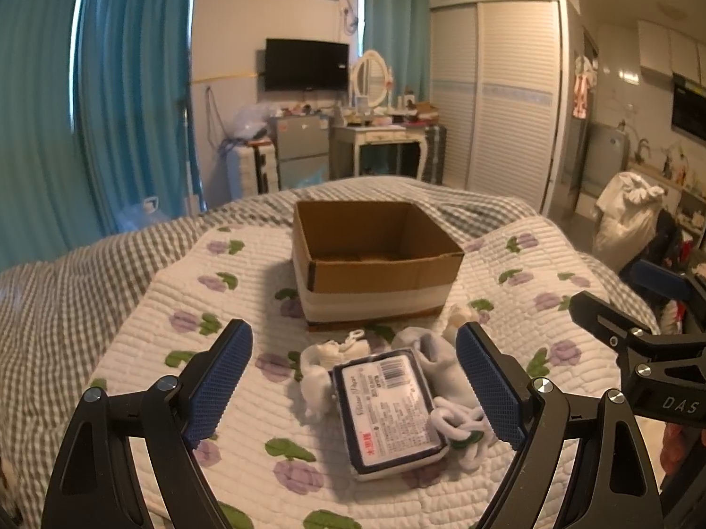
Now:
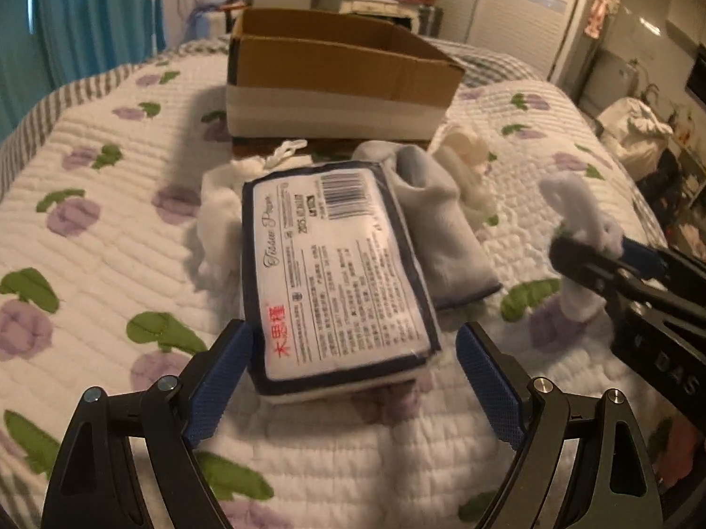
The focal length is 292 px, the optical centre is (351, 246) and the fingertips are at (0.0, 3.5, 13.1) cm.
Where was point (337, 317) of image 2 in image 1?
[396, 435]
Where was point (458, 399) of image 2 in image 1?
[461, 472]
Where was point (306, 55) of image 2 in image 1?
[358, 273]
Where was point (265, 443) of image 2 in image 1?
[355, 503]
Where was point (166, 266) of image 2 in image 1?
[277, 410]
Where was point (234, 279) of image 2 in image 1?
[327, 417]
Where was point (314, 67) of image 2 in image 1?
[363, 280]
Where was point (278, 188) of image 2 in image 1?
[358, 372]
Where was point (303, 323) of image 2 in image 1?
[380, 439]
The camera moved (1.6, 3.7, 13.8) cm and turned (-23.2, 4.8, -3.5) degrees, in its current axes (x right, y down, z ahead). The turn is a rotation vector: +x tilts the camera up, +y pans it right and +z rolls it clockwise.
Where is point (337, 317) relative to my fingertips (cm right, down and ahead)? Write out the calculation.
Same point in image 1: (396, 435)
Lens distortion: too large to triangulate
Depth ≈ 11.3 cm
Right of the camera = (x − centre x) × depth ÷ focal length = (337 − 351) × 11.3 ÷ 292 = -0.5 cm
Down from the camera = (y − centre y) × depth ÷ focal length = (317 − 246) × 11.3 ÷ 292 = 2.7 cm
Offset = (right, down, depth) − fingertips = (-0.5, 2.7, 11.3) − (0.0, 3.5, 13.1) = (-0.5, -0.8, -1.8) cm
Would the fingertips close on that exact spot? maybe
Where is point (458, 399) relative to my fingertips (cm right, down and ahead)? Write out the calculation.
Same point in image 1: (461, 472)
Lens distortion: too large to triangulate
Depth ≈ 13.5 cm
Right of the camera ≈ 5.8 cm
Down from the camera ≈ 8.3 cm
Offset = (right, down, depth) − fingertips = (5.8, 8.3, 13.5) − (0.0, 3.5, 13.1) = (5.8, 4.8, 0.4) cm
Would the fingertips close on that exact spot? no
